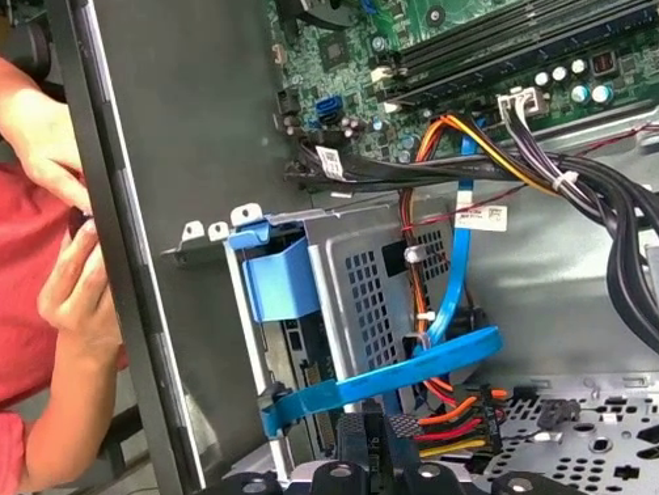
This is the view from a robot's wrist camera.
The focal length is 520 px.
> Report the depth value at point [79, 195]. (Unit: inches) Roughly is fine.
18 in.
> is point [351, 246] closer than 4 in to the camera
No.
> Is point [208, 246] more than 5 in from where the picture was taken?
Yes.
> How far away does point [243, 259] sit from the point where this was shot? (Unit: inches) Roughly is fine.
9 in.
> how far apart point [603, 478] and point [211, 208]
(Unit: inches) Roughly is fine.
9 in.
> How far would I have to move to get from point [208, 246] to point [301, 25] in a straight line? (Unit: inches) Roughly is fine.
7 in.
